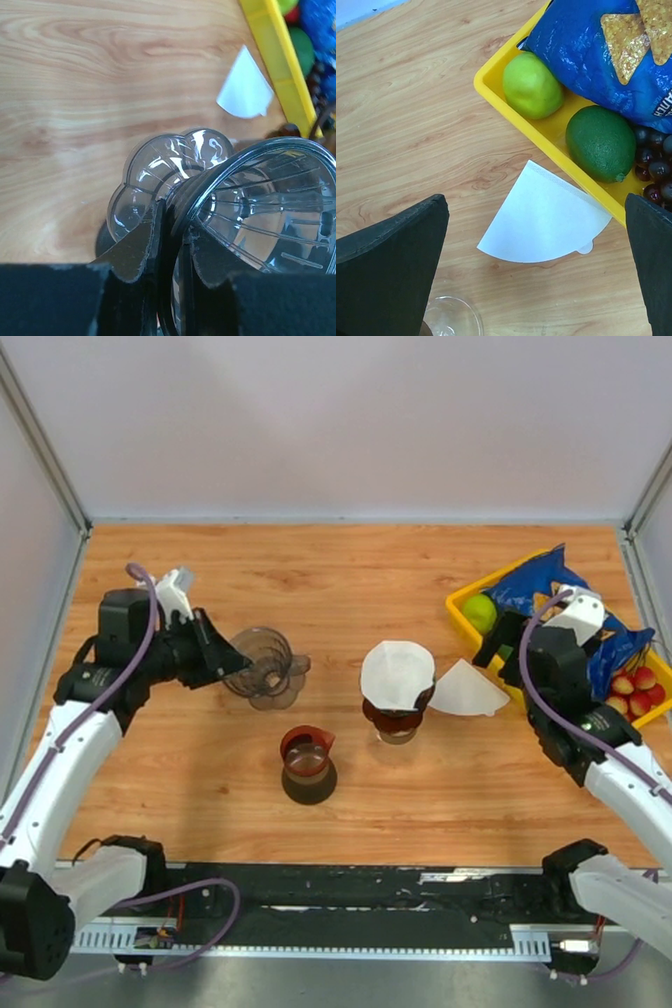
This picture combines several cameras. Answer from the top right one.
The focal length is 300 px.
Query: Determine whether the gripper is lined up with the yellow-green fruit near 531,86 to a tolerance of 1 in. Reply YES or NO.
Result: NO
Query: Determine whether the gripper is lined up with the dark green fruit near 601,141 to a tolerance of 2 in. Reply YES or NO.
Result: NO
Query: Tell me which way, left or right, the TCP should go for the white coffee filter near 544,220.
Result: Right
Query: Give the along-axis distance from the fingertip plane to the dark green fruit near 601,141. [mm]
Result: 110 mm
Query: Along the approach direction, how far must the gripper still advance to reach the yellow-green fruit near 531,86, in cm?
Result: 17.7 cm
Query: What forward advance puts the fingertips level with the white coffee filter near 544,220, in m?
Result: 0.086 m
